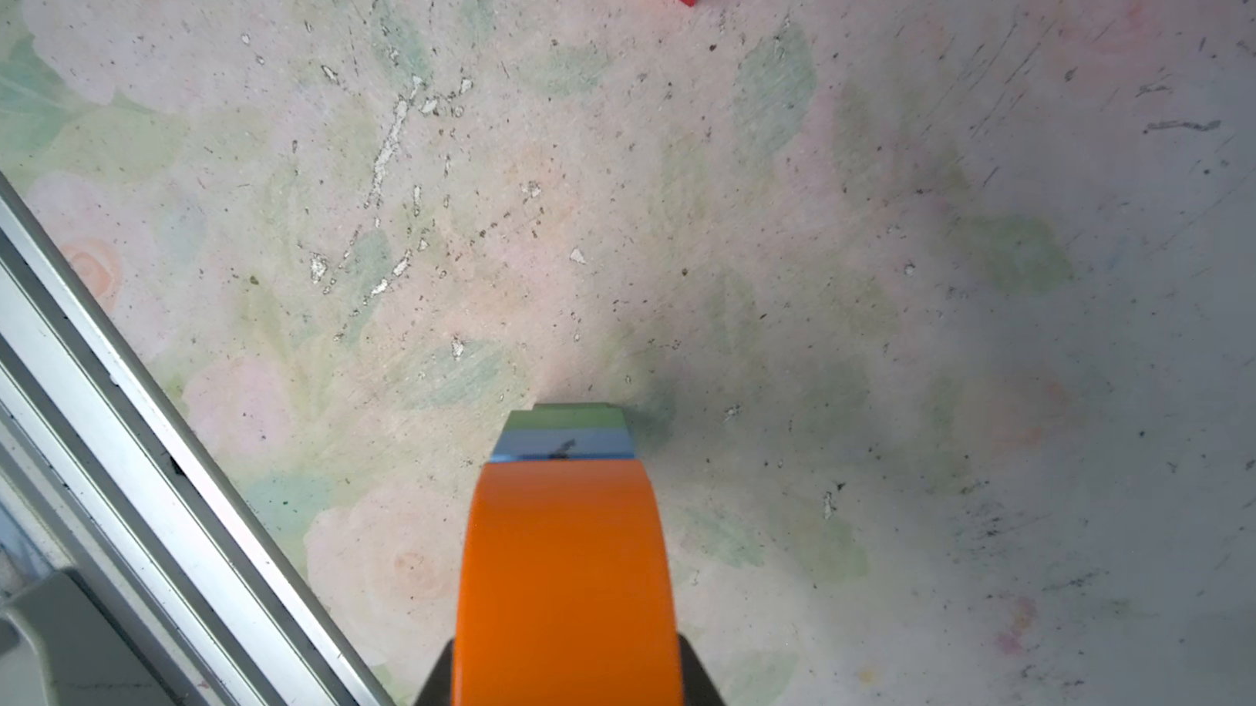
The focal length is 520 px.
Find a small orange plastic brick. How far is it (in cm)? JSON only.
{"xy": [565, 697], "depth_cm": 6.9}
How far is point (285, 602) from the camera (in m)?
0.242
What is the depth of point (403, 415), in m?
0.228
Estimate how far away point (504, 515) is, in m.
0.083
